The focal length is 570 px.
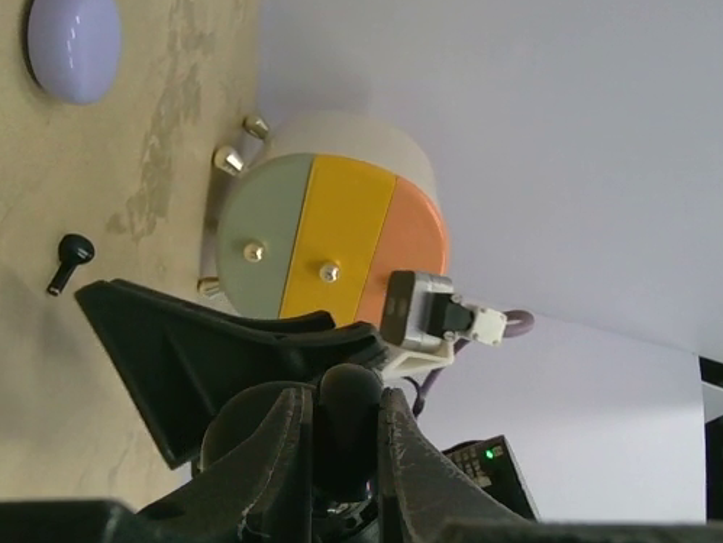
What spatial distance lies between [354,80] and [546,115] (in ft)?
0.760

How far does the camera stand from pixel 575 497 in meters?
0.962

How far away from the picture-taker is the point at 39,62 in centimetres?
21.9

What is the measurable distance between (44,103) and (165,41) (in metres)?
0.140

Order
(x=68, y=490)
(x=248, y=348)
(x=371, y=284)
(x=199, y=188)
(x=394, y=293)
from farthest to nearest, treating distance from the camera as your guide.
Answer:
(x=371, y=284) > (x=199, y=188) > (x=68, y=490) > (x=394, y=293) > (x=248, y=348)

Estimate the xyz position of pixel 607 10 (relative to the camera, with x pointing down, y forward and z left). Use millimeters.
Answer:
(-252, 549, -239)

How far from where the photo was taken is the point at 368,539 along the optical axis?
262 millimetres

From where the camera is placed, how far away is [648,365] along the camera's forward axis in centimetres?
109.8

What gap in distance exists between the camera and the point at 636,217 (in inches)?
31.44

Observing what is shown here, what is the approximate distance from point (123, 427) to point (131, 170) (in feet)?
0.769

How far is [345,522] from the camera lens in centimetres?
26.0

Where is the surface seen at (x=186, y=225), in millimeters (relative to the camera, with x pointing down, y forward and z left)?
(-41, 519, 159)

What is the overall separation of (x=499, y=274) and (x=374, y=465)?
891 mm

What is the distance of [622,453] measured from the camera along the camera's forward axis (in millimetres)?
1014

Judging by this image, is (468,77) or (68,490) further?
(468,77)

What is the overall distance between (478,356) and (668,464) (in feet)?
1.363

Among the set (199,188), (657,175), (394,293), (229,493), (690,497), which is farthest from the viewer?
(690,497)

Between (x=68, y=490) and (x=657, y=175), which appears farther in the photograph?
(x=657, y=175)

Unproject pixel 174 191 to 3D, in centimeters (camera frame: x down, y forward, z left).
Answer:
(-6.3, 45.8, 14.9)

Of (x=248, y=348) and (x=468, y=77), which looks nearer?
(x=248, y=348)

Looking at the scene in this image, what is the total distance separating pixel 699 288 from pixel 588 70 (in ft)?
1.675

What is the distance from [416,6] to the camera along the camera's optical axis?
584 millimetres

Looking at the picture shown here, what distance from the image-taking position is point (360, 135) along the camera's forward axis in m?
0.602
